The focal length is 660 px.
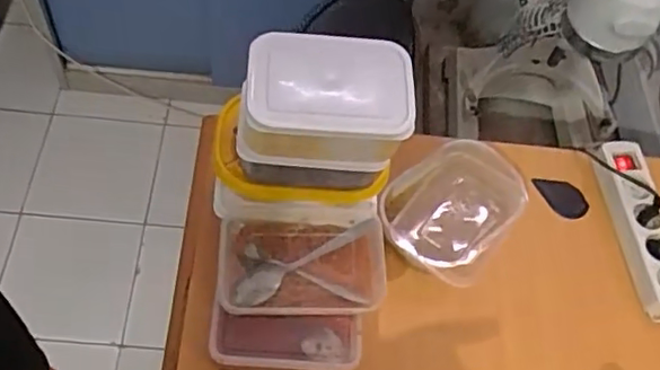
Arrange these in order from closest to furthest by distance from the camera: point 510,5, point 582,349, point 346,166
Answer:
point 346,166 → point 582,349 → point 510,5

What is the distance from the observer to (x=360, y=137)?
599 mm

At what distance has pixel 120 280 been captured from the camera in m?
1.61

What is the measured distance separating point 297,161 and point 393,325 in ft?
0.89

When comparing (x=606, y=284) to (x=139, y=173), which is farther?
(x=139, y=173)

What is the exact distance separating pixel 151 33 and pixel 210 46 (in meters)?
0.18

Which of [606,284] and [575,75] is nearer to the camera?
[606,284]

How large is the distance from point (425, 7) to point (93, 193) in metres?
1.04

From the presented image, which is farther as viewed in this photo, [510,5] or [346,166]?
[510,5]

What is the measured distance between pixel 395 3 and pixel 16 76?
0.96m

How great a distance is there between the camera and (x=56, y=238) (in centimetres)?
156.9

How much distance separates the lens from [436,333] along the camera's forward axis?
79.7 centimetres

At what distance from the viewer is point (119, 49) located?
1.89 metres

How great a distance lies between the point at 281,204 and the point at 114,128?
3.604 ft

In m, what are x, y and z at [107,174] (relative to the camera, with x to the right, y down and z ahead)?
(-0.590, -0.028, 1.729)

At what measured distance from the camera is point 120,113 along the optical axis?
1682 mm

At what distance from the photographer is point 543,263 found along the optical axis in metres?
0.85

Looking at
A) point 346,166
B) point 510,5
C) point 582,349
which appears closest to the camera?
point 346,166

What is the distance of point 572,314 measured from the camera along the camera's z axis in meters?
0.83

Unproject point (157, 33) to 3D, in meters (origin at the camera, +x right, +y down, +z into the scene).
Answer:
(-0.505, -0.444, 1.901)

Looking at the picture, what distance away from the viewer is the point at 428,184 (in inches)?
32.75

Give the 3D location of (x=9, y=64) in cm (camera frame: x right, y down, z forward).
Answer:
(-80.7, -30.3, 162.3)

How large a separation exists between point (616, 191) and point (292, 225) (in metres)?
0.44
